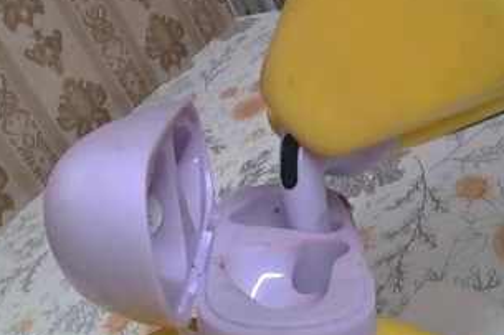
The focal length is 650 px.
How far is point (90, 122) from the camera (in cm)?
68.4
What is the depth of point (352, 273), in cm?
7.4
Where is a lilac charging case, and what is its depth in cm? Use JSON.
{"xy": [288, 294], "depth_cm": 7.8}
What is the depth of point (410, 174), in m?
0.394
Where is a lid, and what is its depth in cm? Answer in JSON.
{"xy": [126, 220], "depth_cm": 6.7}
